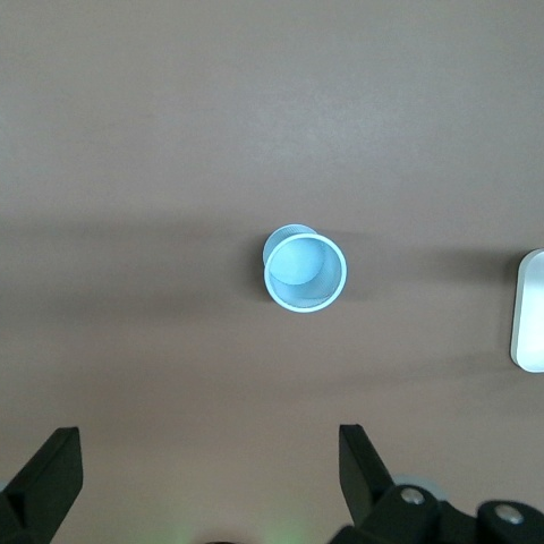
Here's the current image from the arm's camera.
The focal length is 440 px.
How far should you strafe to line up with the blue cup located at (x=305, y=270)? Give it in cm. Leave out the unit. Use signs: + is right. -> 10.1
Determine if the end effector, advanced 80 cm along its pointing direction, would still be short of the blue cup located at (x=305, y=270). Reply YES or NO. -> NO
